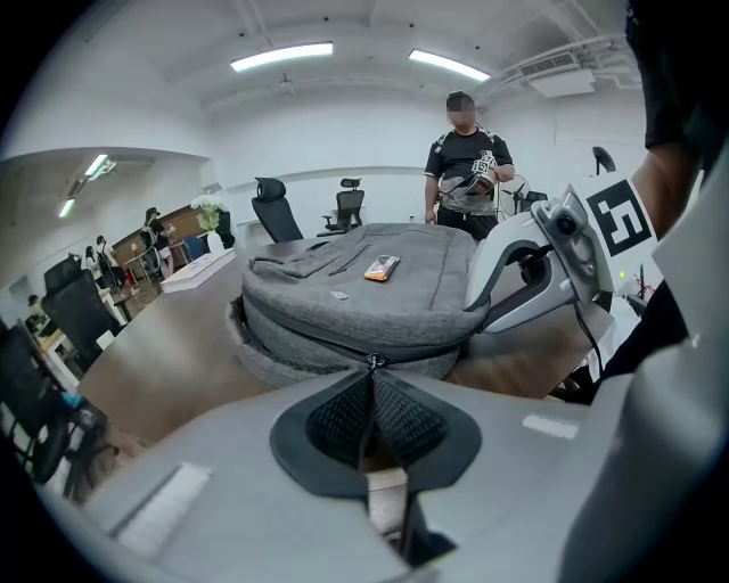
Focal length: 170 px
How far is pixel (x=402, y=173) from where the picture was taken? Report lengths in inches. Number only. 119.0
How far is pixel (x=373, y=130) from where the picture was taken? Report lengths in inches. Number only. 98.6
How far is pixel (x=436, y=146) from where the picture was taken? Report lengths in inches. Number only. 39.5
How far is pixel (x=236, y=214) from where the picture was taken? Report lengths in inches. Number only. 109.1
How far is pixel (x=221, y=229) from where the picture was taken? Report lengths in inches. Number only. 102.1
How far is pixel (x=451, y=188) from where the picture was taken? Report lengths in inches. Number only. 39.5
